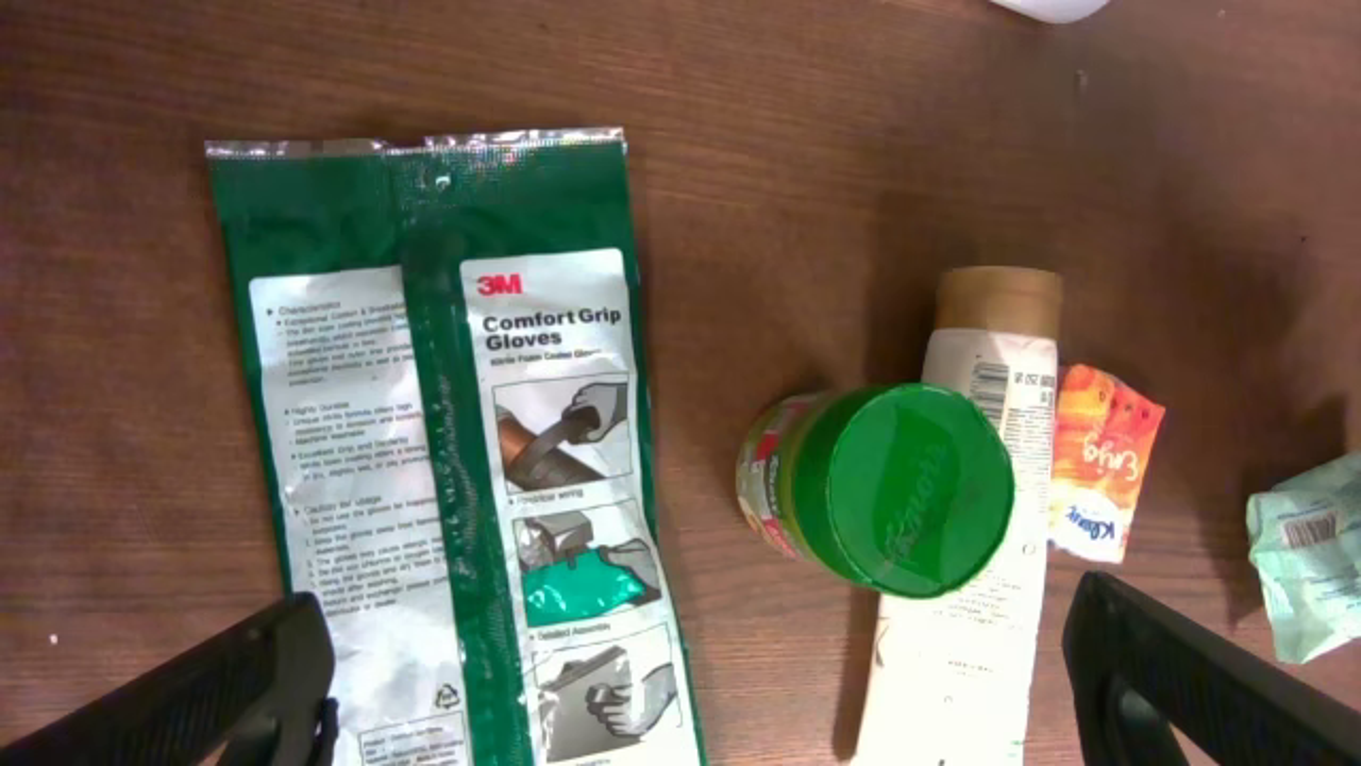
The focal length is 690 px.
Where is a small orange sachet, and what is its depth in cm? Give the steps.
Location: (1106, 456)
Edges: (1069, 552), (1118, 380)
Size in the image = sqrt((1118 - 1069)^2 + (552 - 380)^2) = 179 px
Physical size ≈ 8.0 cm
Depth = focal length * physical size / size in the image = 690 * 8.0 / 179 = 30.8 cm
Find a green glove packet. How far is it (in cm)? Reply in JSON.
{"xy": [458, 426], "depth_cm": 24.4}
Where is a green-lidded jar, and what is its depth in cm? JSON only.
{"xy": [904, 484], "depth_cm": 21.0}
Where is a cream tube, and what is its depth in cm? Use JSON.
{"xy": [968, 618], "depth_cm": 27.6}
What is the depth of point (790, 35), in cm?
30.6
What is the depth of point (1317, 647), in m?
0.308
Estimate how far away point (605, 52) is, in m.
0.284
